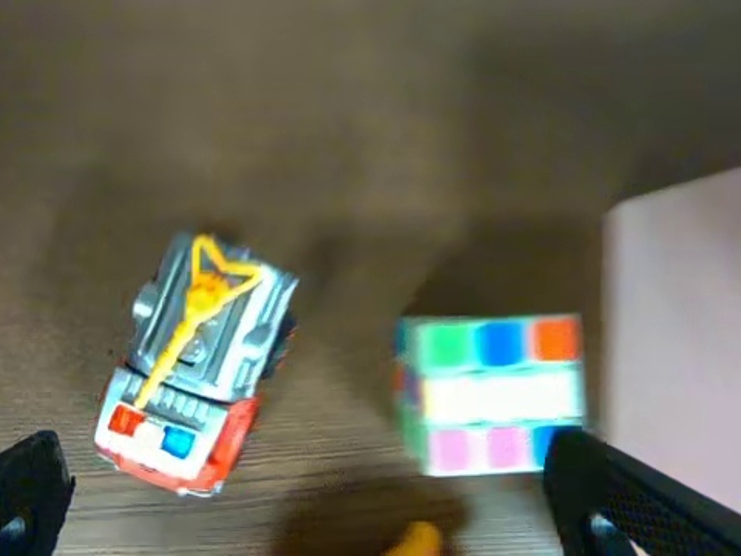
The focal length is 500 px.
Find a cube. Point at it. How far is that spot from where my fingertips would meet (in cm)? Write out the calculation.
Where the fingertips would meet: at (307, 457), depth ~ 9.5 cm
Cube: at (490, 372), depth ~ 18.5 cm
Forward = object depth - fingertip depth = 18.5 - 9.5 = 9.0 cm
Right of the fingertips ~ 6.6 cm
Down from the fingertips ~ 0.1 cm
Straight-line distance = sqrt(forward**2 + right**2 + down**2) = sqrt(9.0**2 + 6.6**2 + 0.1**2) = 11.2 cm
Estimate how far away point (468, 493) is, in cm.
23.9
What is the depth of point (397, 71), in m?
0.249
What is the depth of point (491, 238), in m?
0.246
